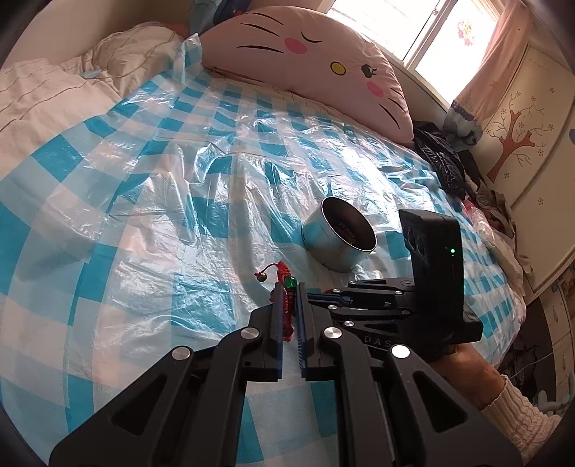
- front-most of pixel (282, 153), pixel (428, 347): Pixel (428, 347)
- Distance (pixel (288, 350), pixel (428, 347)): 11.2 cm
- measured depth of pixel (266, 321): 8.7 cm
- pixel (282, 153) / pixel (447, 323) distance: 40.3 cm
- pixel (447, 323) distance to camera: 11.9 cm
